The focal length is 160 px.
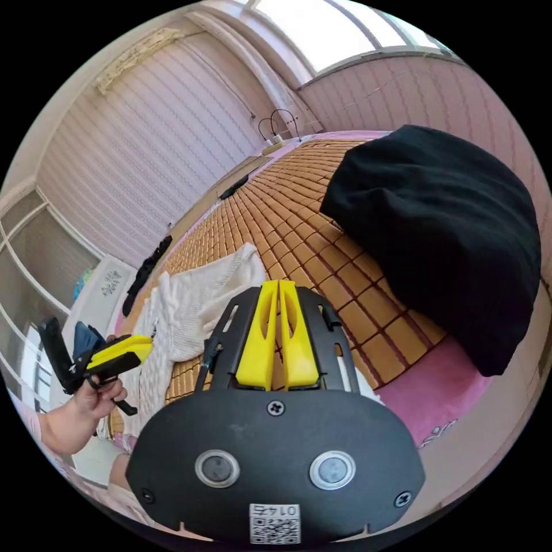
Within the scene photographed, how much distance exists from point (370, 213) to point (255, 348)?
0.473 ft

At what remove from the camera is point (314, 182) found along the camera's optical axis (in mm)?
329

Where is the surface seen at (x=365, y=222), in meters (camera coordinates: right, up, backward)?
(0.082, 0.056, -0.133)

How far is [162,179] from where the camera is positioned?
3.899 feet

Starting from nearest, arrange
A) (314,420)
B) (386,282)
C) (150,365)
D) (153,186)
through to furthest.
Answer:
1. (314,420)
2. (386,282)
3. (150,365)
4. (153,186)

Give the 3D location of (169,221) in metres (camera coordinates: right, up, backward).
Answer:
(-1.201, 0.675, -1.496)

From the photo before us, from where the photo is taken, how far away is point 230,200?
63.9 centimetres

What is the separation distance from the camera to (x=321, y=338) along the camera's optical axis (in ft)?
0.24

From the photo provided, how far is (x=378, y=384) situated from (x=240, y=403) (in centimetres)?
11.7

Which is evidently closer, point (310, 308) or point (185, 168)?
point (310, 308)

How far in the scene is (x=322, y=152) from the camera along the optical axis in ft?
1.39

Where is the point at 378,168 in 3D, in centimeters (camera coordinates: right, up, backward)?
(11.7, 13.1, -13.7)

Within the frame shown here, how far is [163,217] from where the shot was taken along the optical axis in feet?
4.71

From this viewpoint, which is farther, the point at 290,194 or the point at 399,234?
the point at 290,194

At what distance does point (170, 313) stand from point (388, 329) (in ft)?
1.47

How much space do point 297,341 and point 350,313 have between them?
0.10 m

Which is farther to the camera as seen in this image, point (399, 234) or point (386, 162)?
point (386, 162)

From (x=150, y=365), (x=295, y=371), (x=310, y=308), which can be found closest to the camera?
(x=295, y=371)

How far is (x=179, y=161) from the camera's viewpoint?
1.15 m

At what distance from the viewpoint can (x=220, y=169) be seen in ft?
4.50

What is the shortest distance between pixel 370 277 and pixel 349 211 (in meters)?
0.07

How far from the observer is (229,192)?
69.7 cm

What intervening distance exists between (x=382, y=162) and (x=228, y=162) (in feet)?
5.68
